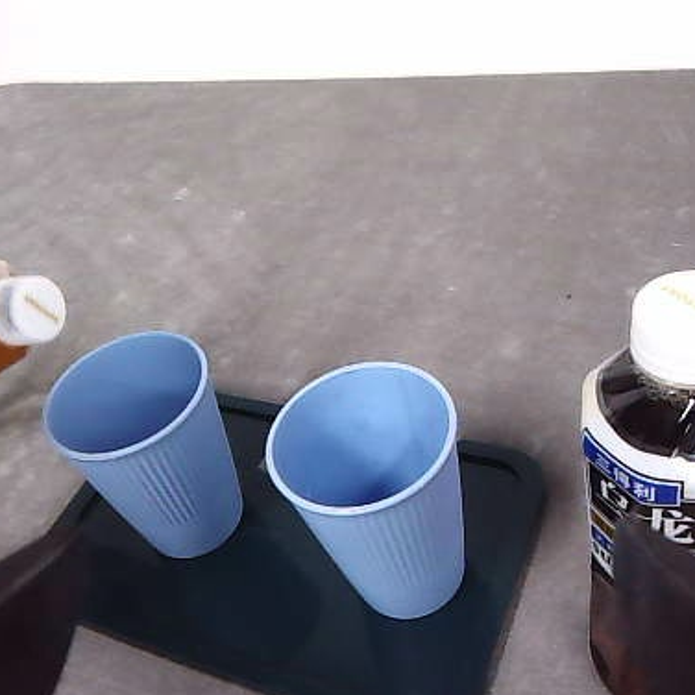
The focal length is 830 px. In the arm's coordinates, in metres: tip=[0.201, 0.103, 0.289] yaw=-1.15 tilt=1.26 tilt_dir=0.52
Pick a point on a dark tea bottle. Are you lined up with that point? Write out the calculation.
Dark tea bottle: pixel (686, 481)
Going straight down, the gripper lands: below the image
Offset right in the image: about 0.069 m
Offset up in the image: about 0.082 m
Image right, in the arm's axes = (cos(yaw), sin(yaw)) = (cos(-1.15), sin(-1.15)) = (0.408, -0.913)
Image up, in the arm's axes = (-sin(yaw), cos(yaw)) = (0.913, 0.408)
Move = offset right * image right + offset up * image up = 0.069 * (0.408, -0.913) + 0.082 * (0.913, 0.408) = (0.103, -0.030) m
Goal = tip + move = (0.201, 0.103) + (0.103, -0.030) = (0.304, 0.073) m
Length of the move = sqrt(0.103^2 + (-0.030)^2) = 0.107 m
Lined up (within 0.02 m)? 0.107 >= 0.02, so no
